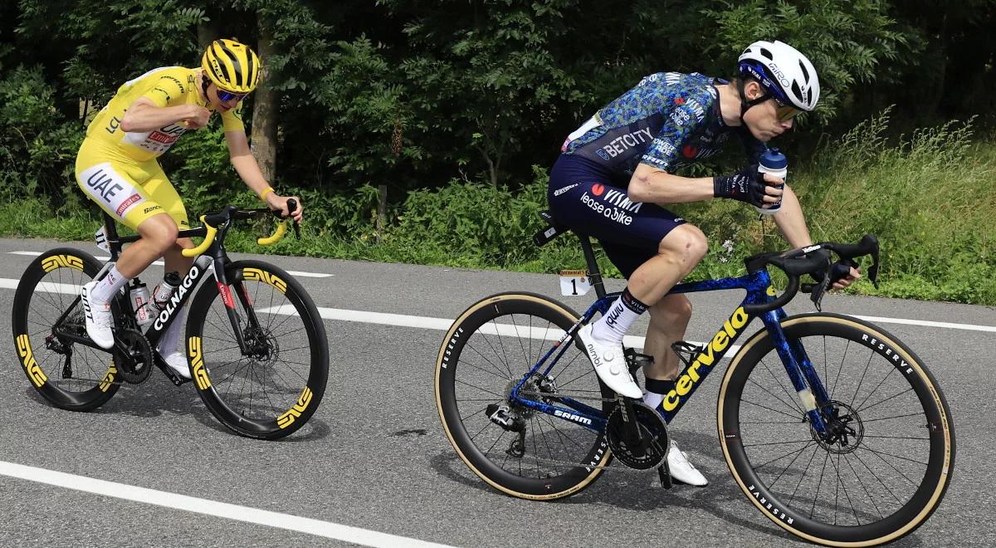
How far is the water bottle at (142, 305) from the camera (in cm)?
567.2
